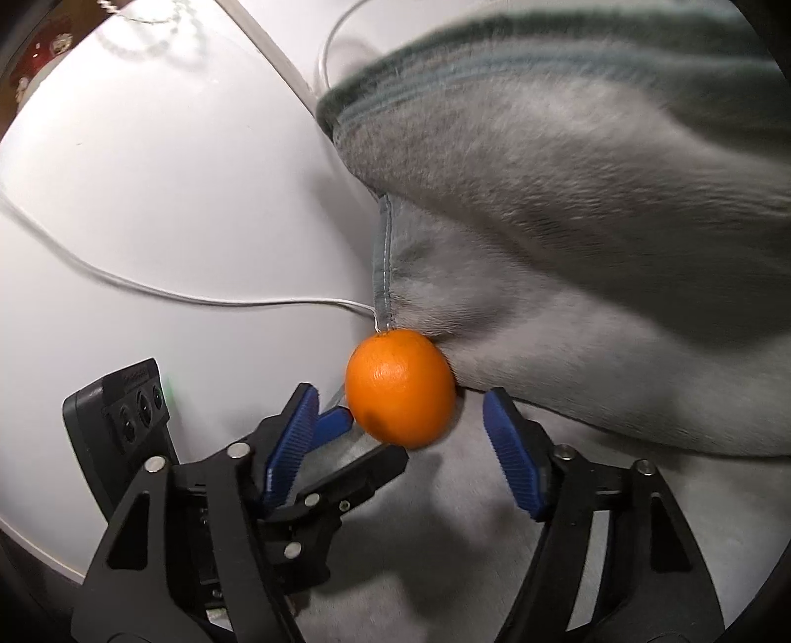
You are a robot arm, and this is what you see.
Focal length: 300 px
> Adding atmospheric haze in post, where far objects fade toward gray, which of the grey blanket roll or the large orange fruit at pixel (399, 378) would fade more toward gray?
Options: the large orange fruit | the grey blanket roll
the large orange fruit
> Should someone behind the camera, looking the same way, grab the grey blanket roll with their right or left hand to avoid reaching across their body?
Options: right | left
right
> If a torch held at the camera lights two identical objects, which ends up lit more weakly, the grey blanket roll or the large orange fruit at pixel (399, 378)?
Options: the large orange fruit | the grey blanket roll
the large orange fruit
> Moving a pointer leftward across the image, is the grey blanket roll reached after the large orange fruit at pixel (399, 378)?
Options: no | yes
no
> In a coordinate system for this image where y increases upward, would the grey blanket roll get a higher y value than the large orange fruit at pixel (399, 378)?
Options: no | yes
yes
